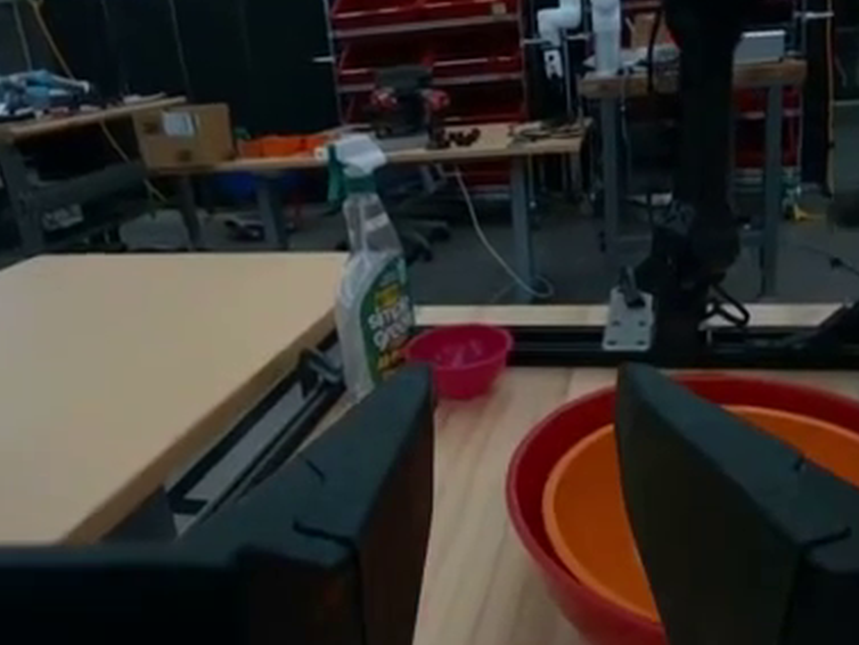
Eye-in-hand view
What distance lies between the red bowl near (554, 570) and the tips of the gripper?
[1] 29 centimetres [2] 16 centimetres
[1]
